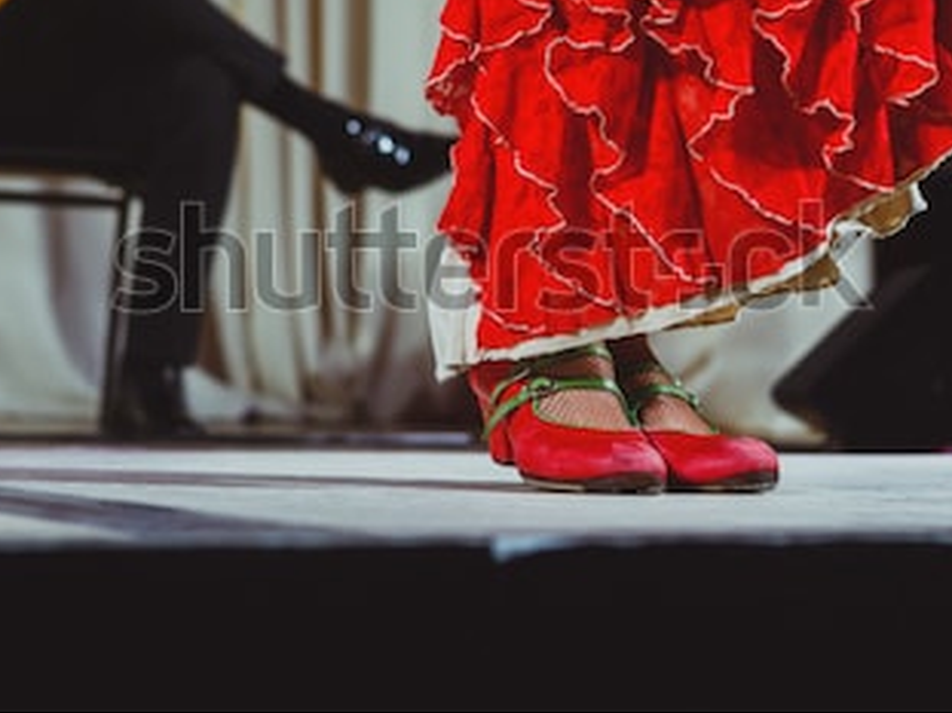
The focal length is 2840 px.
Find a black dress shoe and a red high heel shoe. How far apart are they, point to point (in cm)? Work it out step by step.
Black dress shoe: at (381, 157), depth: about 401.8 cm
Red high heel shoe: at (561, 439), depth: about 252.4 cm
Gap across the image: about 38.7 cm
Depth gap = 401.8 - 252.4 = 149.4 cm
Total distance = sqrt(gap across the image^2 + depth gap^2) = sqrt(38.7^2 + 149.4^2) = 154.3 cm
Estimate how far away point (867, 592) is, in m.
2.18
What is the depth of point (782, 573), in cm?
217.2
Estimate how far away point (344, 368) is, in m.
4.89
